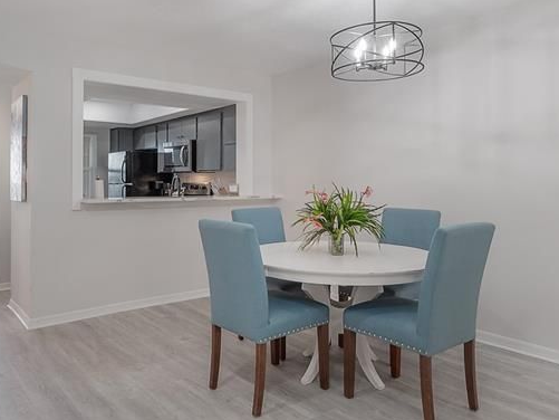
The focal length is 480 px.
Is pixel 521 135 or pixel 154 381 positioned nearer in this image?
pixel 154 381

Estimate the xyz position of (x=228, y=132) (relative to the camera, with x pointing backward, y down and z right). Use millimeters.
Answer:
(-5636, -936, -632)

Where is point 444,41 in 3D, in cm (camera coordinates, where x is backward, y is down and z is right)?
(-370, -130, 125)

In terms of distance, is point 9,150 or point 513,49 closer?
point 513,49

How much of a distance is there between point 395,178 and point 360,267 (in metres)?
1.80

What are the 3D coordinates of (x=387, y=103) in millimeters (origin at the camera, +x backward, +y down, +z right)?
(-4094, -914, 905)

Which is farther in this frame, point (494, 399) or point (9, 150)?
point (9, 150)

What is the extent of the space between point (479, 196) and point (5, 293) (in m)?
4.59

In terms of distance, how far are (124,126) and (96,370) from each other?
566cm

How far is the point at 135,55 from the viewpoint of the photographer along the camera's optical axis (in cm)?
410

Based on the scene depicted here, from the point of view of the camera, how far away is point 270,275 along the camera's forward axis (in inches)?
97.9

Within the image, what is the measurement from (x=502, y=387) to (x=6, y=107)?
16.0 ft

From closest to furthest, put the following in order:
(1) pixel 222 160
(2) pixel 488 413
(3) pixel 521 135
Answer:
(2) pixel 488 413 → (3) pixel 521 135 → (1) pixel 222 160

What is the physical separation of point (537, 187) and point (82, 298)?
3.53 meters

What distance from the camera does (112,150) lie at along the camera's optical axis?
8041 mm

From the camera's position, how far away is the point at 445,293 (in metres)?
2.23

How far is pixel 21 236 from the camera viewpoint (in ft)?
12.7

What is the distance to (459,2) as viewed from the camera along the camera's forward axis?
3.27 meters

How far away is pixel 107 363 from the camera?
2.99 metres

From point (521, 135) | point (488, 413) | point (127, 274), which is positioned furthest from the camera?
point (127, 274)

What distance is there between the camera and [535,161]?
10.8ft

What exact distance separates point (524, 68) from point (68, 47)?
3.40 m

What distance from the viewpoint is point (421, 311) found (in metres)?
2.24
